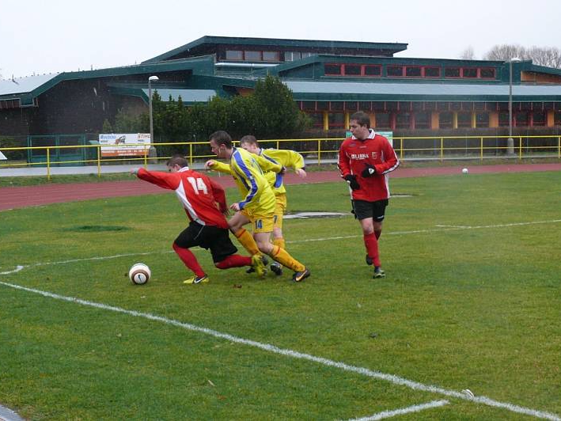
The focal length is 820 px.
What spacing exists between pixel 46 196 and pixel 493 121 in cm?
4097

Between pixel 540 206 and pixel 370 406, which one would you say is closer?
pixel 370 406

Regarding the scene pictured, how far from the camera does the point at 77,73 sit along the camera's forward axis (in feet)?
161

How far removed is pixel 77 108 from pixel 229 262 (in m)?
42.4

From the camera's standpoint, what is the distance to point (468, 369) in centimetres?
599

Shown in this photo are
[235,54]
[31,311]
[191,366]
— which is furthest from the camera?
[235,54]

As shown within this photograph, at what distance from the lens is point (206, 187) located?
967cm

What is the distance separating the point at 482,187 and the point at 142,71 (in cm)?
2957

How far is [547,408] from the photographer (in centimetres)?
513

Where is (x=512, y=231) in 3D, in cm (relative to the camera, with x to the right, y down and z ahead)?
(408, 37, 1454)

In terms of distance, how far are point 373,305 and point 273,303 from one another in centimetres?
103

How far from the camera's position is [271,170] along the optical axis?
34.3 ft

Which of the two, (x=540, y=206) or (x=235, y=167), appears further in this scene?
(x=540, y=206)

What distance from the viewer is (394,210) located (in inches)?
758

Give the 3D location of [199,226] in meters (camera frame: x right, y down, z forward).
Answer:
(-0.95, 0.19, 9.68)

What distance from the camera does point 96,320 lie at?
7871 millimetres

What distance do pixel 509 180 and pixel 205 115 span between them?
59.0 ft

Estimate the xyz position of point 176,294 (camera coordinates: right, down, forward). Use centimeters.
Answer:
(-116, 94, 913)

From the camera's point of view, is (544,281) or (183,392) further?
(544,281)

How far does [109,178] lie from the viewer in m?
34.0

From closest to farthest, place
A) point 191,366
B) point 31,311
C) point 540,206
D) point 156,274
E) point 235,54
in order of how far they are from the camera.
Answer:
point 191,366 → point 31,311 → point 156,274 → point 540,206 → point 235,54

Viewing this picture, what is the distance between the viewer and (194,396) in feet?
18.1

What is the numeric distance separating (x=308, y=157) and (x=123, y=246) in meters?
31.2
